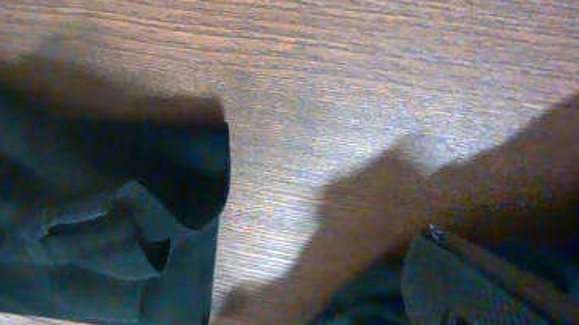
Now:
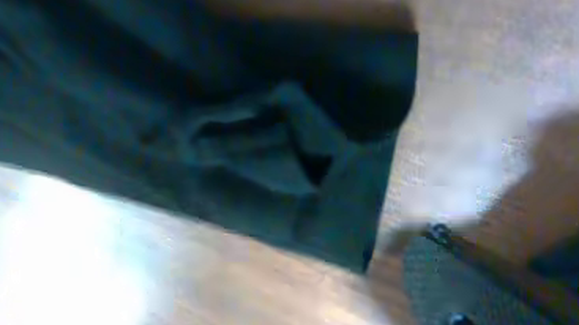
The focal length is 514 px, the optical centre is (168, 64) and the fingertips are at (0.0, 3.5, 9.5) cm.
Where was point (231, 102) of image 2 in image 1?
[81, 202]
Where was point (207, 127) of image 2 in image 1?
[57, 228]
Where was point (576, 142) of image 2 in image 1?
[347, 202]
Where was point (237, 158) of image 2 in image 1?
[87, 254]
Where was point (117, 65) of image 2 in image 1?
out of view
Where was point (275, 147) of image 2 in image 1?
[122, 240]
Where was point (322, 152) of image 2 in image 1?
[161, 238]
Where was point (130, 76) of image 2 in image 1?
out of view
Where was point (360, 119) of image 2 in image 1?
[188, 200]
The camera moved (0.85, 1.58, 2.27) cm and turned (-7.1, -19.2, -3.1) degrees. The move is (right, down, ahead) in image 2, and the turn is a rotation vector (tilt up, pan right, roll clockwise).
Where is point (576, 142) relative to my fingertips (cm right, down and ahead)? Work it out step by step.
Same point in image 1: (347, 202)
Lens distortion: small
Without the rotation = (347, 202) rotated by (7.1, 19.2, 3.1) degrees = (558, 171)
Parallax in y = 171 - 142 = 29 px
Pixels from centre = 171 - 64 = 107 px
Depth = (focal length * move down - pixels from centre * move ahead) / parallax = (514 * 1.58 - 107 * 2.27) / 29 = (812.12 - 242.89) / 29 = 569.23 / 29 = 19.6 cm
Right of the camera: about 15.8 cm
Down from the camera: about 3.0 cm
Offset = (right, down, depth) - fingertips = (15.8, 3.0, 19.6) - (0.0, 3.5, 9.5) = (15.8, -0.5, 10.1) cm
Would the fingertips close on that exact spot? no
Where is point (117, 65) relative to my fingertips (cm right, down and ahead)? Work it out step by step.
Same point in image 1: out of view, so can't triangulate
Depth by eye: about 27.4 cm
Right of the camera = (x - centre x) * depth / focal length = (117 - 168) * 27.4 / 514 = -2.7 cm
Down from the camera = (y - centre y) * depth / focal length = (65 - 64) * 27.4 / 514 = 0.1 cm
Offset = (right, down, depth) - fingertips = (-2.7, 0.1, 27.4) - (0.0, 3.5, 9.5) = (-2.7, -3.4, 17.9) cm
Would the fingertips close on that exact spot? no
